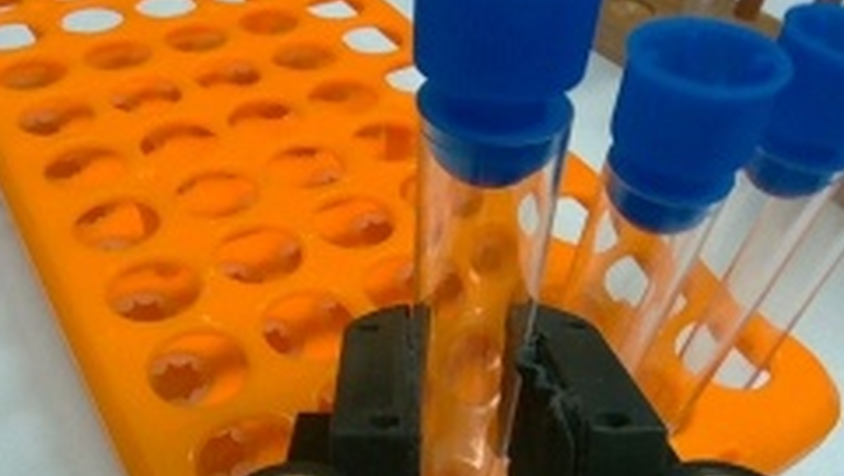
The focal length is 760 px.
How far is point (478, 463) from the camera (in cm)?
9.1
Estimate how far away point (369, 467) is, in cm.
7.7
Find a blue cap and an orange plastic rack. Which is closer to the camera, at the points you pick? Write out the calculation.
Blue cap: pixel (709, 71), depth ≈ 8.1 cm
Orange plastic rack: pixel (183, 75), depth ≈ 20.1 cm
Depths: 8.1 < 20.1
Closer: blue cap
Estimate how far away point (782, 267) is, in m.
0.110
